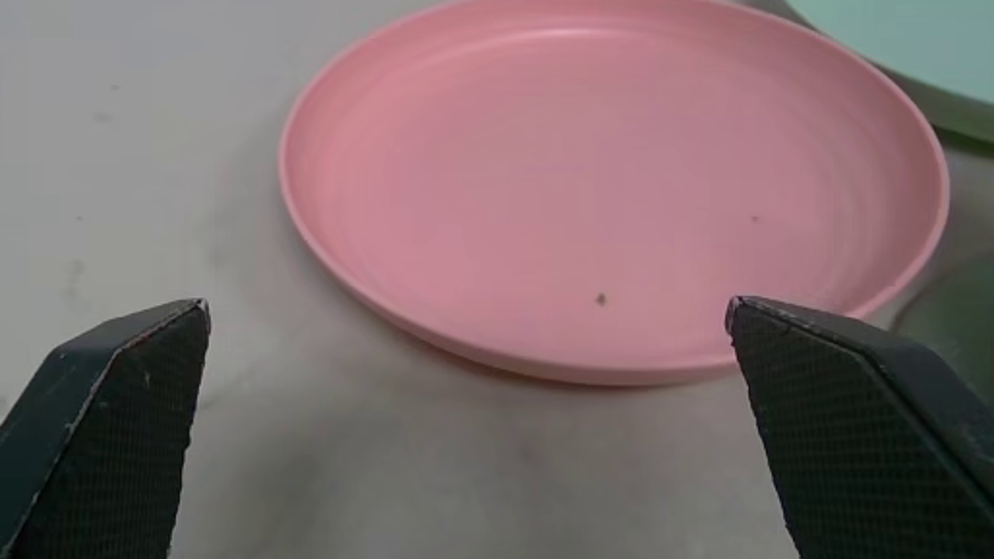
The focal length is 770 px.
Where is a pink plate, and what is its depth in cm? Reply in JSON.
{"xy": [613, 176], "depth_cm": 24.4}
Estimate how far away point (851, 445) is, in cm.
7.6
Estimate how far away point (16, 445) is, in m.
0.066
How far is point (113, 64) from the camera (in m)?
0.327
